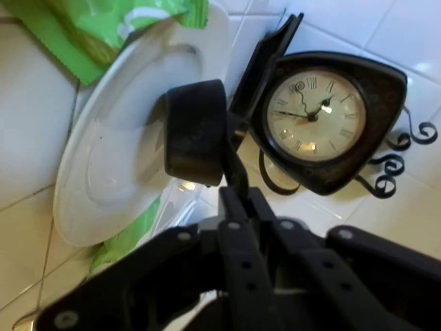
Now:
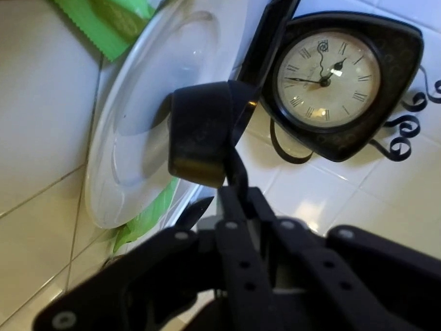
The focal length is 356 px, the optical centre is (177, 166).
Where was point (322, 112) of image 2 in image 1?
[310, 146]
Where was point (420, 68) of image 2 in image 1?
[404, 110]
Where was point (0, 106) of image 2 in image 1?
out of view
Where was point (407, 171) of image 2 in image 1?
[393, 210]
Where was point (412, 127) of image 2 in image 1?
[396, 165]
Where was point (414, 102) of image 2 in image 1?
[398, 142]
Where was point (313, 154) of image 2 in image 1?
[300, 186]
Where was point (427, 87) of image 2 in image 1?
[411, 128]
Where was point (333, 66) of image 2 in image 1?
[321, 103]
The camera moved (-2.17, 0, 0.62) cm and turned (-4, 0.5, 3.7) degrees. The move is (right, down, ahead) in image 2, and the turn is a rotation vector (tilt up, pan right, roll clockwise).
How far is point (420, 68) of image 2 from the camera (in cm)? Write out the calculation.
Same point in image 1: (404, 110)
Lens distortion: small
Without the rotation = (404, 110) rotated by (4, -0.5, -3.7) degrees = (398, 70)
Disparity in x = 398 - 420 = -22 px
Pixels from centre = 398 - 177 = 221 px
Depth = (focal length · move right - pixels from centre · move ahead) / disparity = (356 · (-2.17) - 221 · 0.62) / (-22) = (-772.52 - 137.02) / (-22) = -909.54 / (-22) = 41.3 cm
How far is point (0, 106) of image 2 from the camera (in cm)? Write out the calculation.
Same point in image 1: out of view, so can't triangulate
Estimated depth ≈ 15.4 cm
